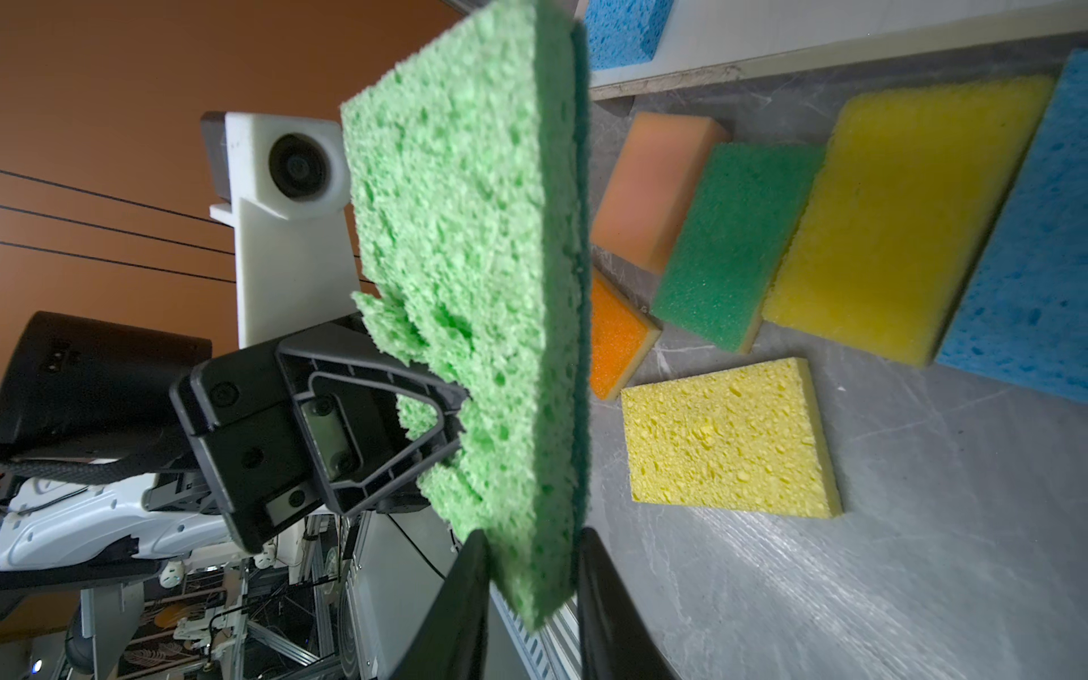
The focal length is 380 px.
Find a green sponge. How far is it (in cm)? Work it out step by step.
Position in the image: (757, 180)
Endpoints: (687, 215), (783, 252)
Size in pixels = √((783 - 687)² + (252 - 215)²) = 103 px
True size ≈ 6.5 cm
Depth = focal length × true size / size in pixels = 380 × 6.5 / 103 = 24.0 cm
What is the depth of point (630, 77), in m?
0.262
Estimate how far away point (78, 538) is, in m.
0.258
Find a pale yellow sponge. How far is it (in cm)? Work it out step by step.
Position in the image: (727, 445)
Endpoints: (630, 470), (823, 434)
Size in pixels = √((823 - 630)² + (470 - 434)²) = 196 px
True size ≈ 12.0 cm
Depth = focal length × true size / size in pixels = 380 × 12.0 / 196 = 23.3 cm
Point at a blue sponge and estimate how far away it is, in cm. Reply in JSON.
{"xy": [625, 24], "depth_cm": 25.3}
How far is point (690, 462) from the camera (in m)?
0.245
